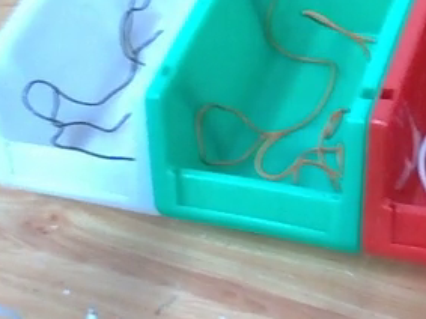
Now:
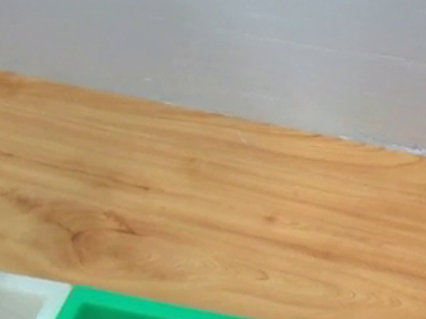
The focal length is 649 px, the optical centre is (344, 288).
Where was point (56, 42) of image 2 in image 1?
out of view
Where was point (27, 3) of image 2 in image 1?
out of view
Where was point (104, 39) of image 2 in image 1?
out of view
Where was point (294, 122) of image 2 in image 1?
out of view
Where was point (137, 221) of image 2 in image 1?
out of view
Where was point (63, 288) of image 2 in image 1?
out of view
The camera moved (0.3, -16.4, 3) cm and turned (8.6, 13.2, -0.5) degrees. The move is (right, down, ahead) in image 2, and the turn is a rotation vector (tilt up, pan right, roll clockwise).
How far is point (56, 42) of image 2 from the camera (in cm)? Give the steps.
Same point in image 1: out of view, so can't triangulate
Depth: about 54.0 cm
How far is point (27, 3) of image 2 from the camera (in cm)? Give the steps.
Same point in image 1: out of view, so can't triangulate
Depth: about 51.5 cm
